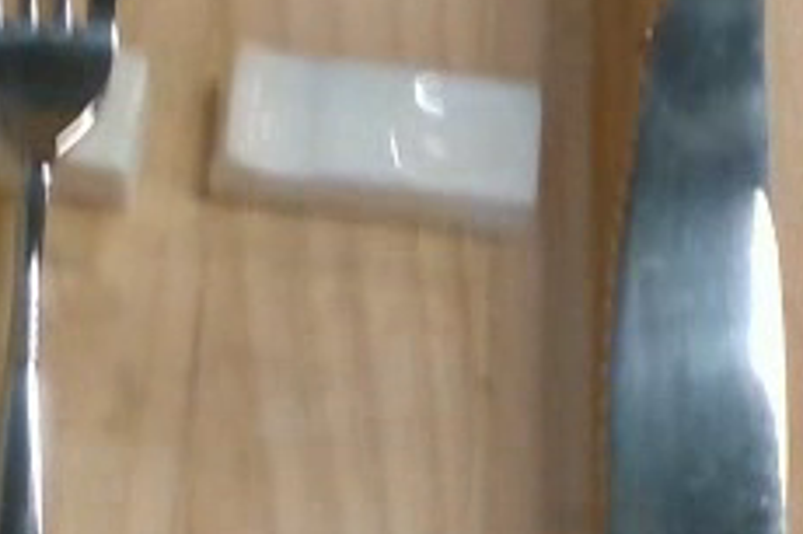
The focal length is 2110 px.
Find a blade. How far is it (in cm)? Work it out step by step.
Pixel: (696, 378)
Opposite edges: (609, 392), (783, 392)
Span in pixels = 783 − 609 = 174 px
Actual span ≈ 1.4 cm
Distance = focal length × actual span ÷ span in pixels = 2110 × 1.4 ÷ 174 = 17.0 cm
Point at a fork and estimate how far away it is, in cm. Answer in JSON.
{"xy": [36, 57], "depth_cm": 46.6}
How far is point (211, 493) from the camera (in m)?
0.462
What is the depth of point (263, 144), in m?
0.475
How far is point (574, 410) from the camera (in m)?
0.479
